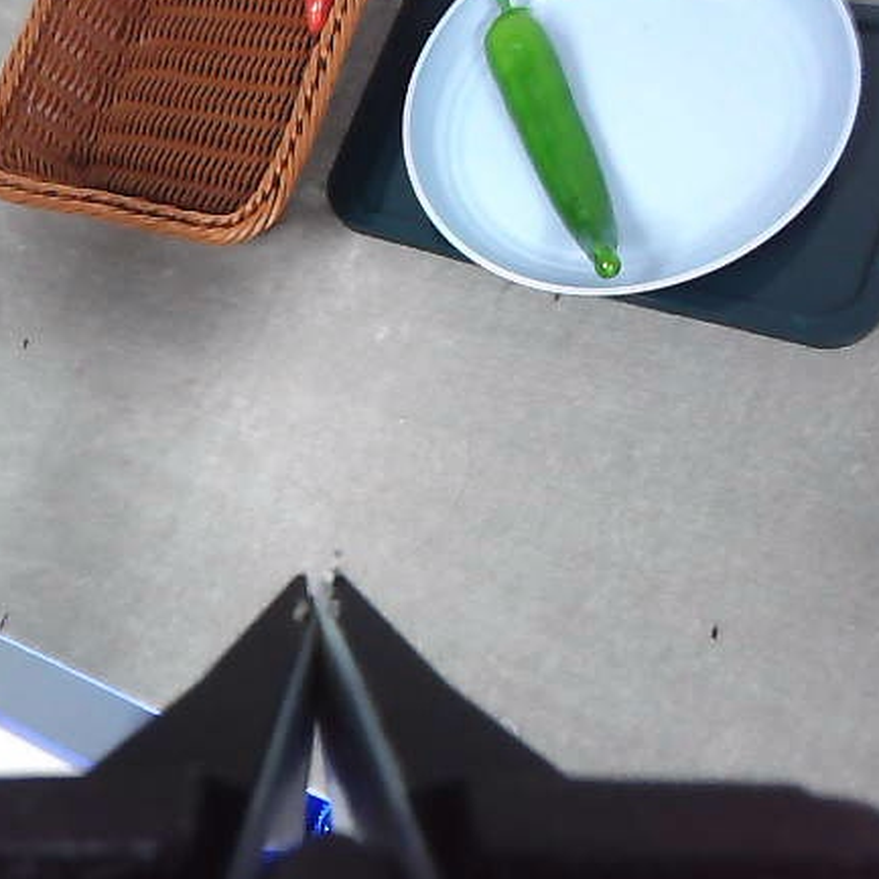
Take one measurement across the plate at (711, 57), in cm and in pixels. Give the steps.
Actual size: about 19.7 cm
Edge pixels: (404, 115), (855, 115)
Apparent size = 855 - 404 = 451 px
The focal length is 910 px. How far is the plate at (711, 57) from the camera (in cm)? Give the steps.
Distance from the camera = focal length * actual size / apparent size = 910 * 19.7 / 451 = 39.7 cm
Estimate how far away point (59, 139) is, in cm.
53.6
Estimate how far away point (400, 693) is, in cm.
9.4
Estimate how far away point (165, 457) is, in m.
0.485
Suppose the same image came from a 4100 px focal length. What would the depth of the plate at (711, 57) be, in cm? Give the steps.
Distance from the camera = focal length * actual size / apparent size = 4100 * 19.7 / 451 = 179.1 cm
